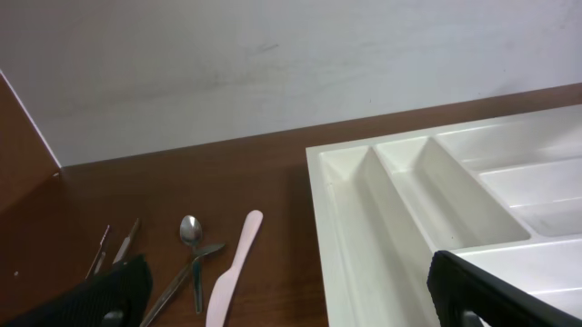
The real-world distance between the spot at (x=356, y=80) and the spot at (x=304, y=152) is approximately 7 in.
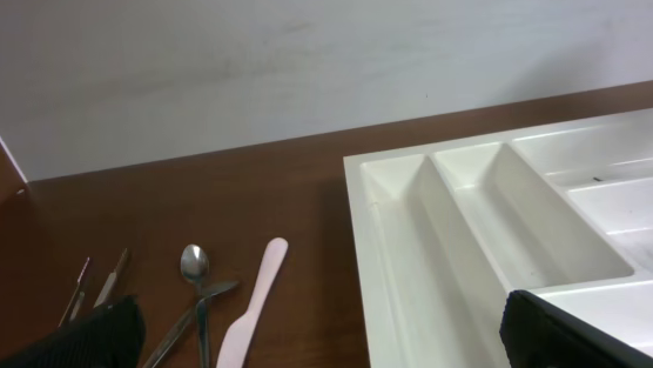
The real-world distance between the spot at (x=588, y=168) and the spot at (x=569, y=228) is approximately 6 in.
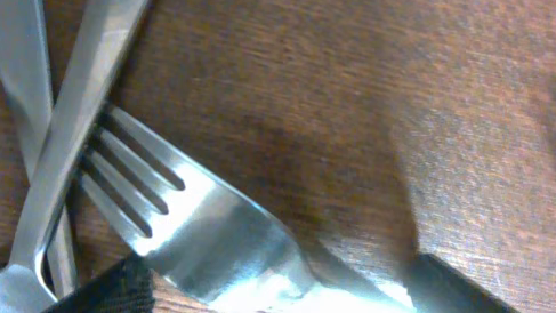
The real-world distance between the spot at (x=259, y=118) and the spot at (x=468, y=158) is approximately 2 in.
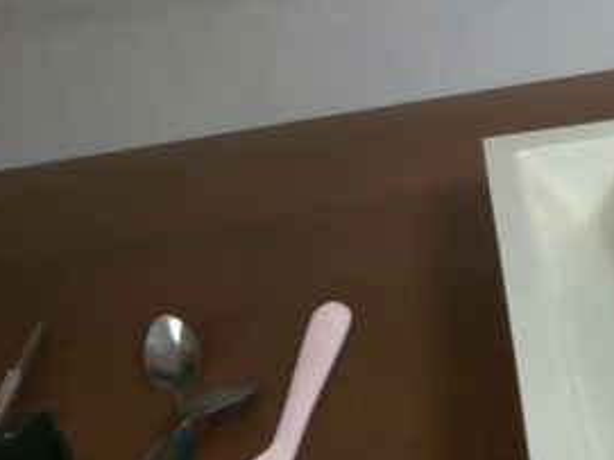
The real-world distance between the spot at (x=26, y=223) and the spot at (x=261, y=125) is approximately 8 in.
